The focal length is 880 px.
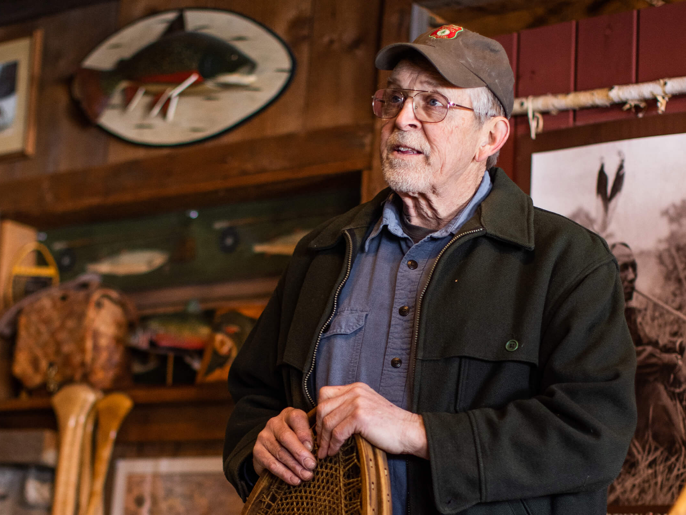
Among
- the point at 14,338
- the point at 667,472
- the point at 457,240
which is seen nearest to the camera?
the point at 457,240

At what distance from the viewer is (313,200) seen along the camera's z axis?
112 inches

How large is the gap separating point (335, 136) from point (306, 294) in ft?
3.43

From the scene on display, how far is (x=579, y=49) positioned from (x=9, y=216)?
2177 millimetres

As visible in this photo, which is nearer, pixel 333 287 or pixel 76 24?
pixel 333 287

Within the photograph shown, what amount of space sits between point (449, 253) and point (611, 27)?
3.51ft

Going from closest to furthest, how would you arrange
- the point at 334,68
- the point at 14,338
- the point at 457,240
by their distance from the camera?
the point at 457,240, the point at 334,68, the point at 14,338

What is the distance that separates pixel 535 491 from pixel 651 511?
857mm

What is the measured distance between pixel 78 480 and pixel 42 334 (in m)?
0.53

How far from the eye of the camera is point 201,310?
9.56 feet

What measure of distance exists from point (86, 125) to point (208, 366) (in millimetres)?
1080

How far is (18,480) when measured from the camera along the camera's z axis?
9.61ft

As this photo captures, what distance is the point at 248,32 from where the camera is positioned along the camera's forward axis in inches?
115

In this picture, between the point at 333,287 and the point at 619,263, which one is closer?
the point at 333,287

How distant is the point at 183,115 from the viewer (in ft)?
9.83

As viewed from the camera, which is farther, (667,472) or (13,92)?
(13,92)

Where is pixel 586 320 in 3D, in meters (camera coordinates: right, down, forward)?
(0.39, 0.10, 1.39)

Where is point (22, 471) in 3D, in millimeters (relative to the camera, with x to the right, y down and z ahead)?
(-1074, 715, 2938)

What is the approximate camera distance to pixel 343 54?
8.93ft

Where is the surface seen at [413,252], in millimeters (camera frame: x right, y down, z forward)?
(129, -9, 1609)

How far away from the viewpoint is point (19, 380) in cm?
324

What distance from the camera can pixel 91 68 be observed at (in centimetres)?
319

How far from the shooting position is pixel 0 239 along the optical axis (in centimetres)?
333
